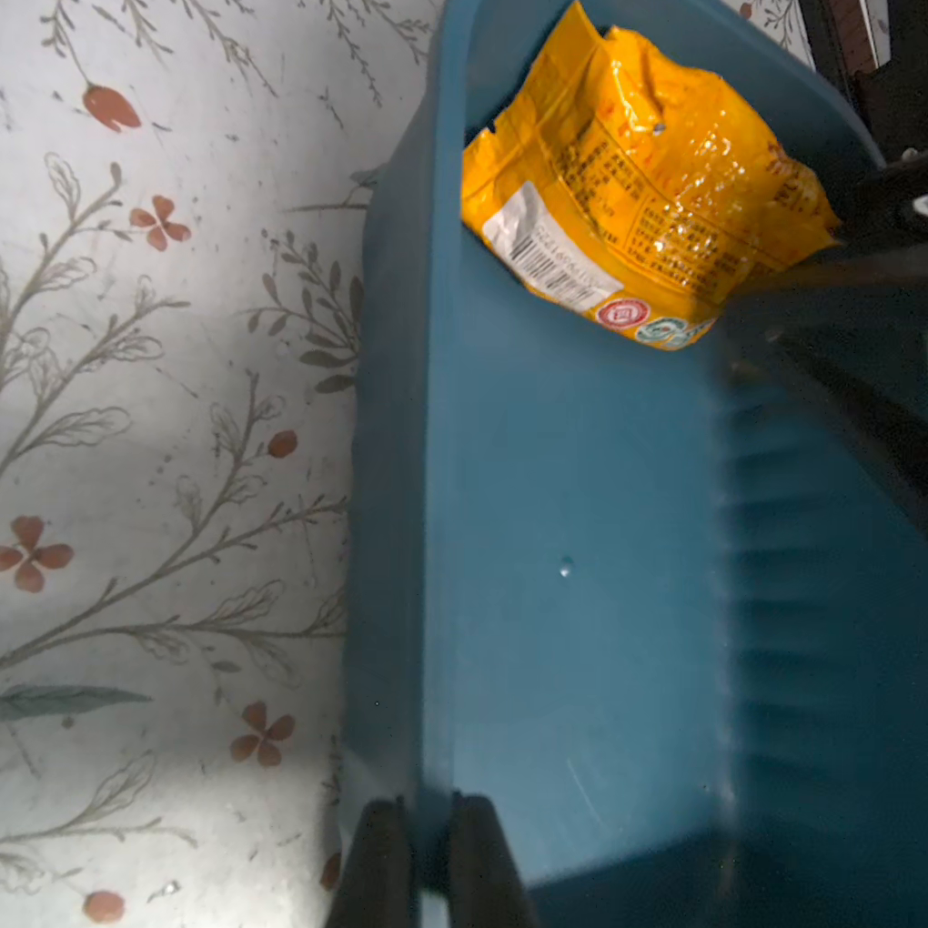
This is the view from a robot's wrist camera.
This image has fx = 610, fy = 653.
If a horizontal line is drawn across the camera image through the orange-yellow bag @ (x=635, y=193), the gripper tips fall below it.
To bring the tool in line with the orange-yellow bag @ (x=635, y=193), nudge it right.
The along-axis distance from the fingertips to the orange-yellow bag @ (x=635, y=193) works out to 4 in.
